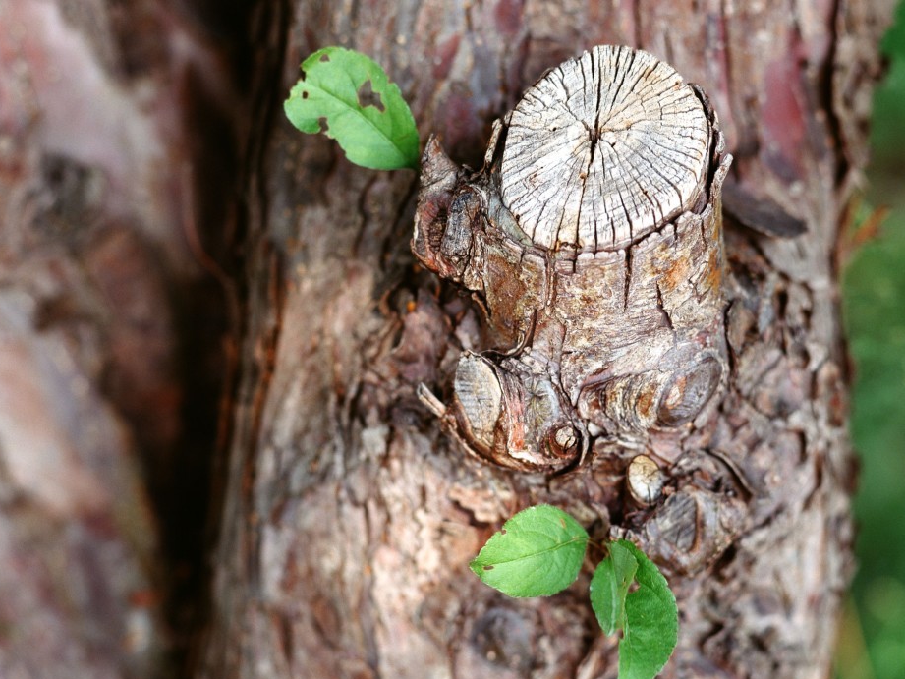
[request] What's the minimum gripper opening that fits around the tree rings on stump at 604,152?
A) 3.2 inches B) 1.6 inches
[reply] B
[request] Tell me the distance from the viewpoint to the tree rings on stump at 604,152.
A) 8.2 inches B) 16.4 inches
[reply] A
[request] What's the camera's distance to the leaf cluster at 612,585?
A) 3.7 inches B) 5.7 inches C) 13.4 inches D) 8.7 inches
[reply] D
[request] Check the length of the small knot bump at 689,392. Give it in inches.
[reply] 0.7 inches
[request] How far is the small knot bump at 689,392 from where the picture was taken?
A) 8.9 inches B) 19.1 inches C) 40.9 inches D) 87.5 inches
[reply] A
